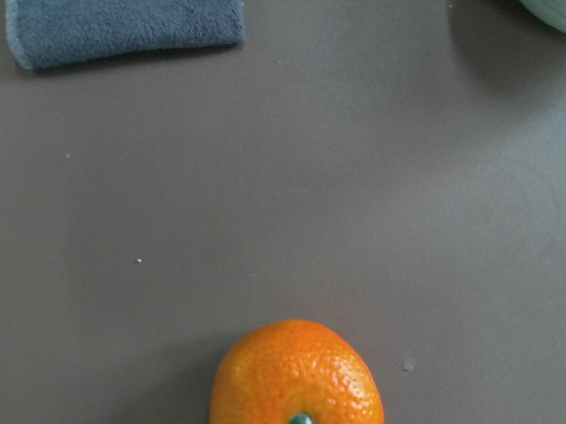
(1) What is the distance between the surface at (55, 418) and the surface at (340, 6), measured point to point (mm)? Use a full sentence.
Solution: The vector from the surface at (55, 418) to the surface at (340, 6) has a length of 263 millimeters.
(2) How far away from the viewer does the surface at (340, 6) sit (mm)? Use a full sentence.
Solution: Looking through the camera, the surface at (340, 6) is about 248 millimeters away.
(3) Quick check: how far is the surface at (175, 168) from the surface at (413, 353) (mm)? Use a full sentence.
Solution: The distance from the surface at (175, 168) to the surface at (413, 353) is 154 millimeters.
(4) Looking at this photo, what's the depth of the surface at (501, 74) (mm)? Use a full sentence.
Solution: The distance between the lens and the surface at (501, 74) is 243 millimeters.
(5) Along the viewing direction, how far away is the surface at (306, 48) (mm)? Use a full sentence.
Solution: The surface at (306, 48) is at a depth of 243 millimeters.
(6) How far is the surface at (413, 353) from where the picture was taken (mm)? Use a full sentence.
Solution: Relative to the camera, the surface at (413, 353) sits at a depth of 217 millimeters.
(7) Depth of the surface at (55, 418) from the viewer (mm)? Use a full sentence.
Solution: In this image, the depth of the surface at (55, 418) is roughly 208 millimeters.
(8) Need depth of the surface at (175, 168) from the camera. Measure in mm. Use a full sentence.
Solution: The surface at (175, 168) has a depth from the camera of 230 millimeters.
